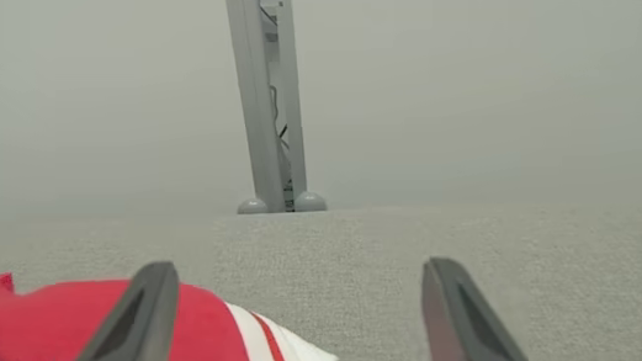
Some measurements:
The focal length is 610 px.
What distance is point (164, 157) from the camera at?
75.3 cm
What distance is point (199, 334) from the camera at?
20.7 cm
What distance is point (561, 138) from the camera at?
73.1 cm
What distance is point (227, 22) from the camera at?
68.4 cm
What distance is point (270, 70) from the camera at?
71.7 cm
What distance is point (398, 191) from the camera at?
77.0 cm
